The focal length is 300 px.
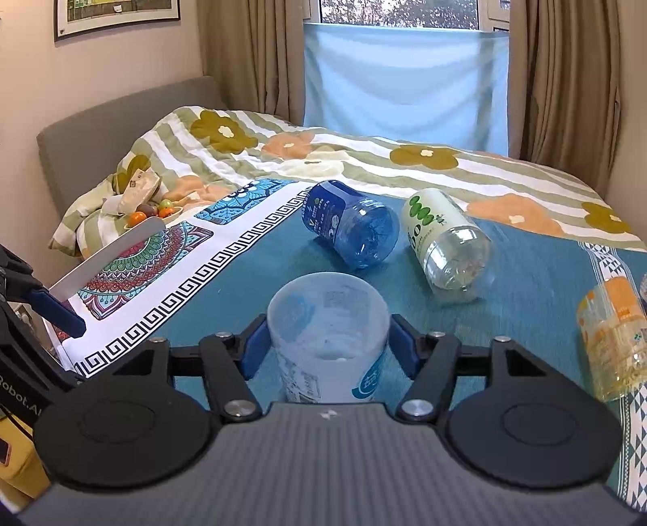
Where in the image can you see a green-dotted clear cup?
(445, 242)

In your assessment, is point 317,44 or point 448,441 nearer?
point 448,441

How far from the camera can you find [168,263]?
12.61 inches

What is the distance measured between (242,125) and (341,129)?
576 millimetres

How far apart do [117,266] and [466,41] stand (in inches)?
63.93

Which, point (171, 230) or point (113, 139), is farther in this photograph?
point (113, 139)

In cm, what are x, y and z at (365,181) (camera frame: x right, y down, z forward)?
(12.1, -20.9, 92.9)

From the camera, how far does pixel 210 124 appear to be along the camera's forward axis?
1.201m

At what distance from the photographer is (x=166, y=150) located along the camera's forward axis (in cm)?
105.3

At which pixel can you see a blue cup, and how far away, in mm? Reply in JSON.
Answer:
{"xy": [347, 228], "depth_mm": 264}

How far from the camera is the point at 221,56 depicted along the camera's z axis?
4.800ft

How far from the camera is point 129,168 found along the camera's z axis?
958mm

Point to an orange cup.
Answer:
[614, 336]

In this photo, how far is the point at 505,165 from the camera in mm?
951

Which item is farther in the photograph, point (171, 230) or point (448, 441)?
point (171, 230)

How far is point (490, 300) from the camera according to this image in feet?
0.785

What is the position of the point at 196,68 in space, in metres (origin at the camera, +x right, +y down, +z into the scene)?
(-0.781, -1.076, 1.455)

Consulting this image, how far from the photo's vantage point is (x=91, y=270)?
271 millimetres

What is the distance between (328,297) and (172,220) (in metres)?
0.785

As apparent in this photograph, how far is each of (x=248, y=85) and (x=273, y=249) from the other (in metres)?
1.548
